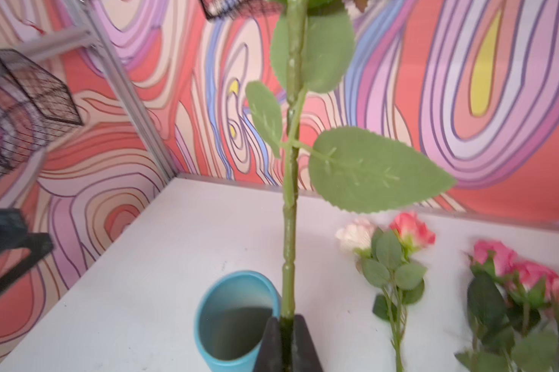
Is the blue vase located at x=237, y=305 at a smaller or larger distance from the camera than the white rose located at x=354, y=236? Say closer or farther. Closer.
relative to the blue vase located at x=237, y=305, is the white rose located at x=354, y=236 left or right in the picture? Right.
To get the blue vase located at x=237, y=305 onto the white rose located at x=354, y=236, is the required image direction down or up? Up.
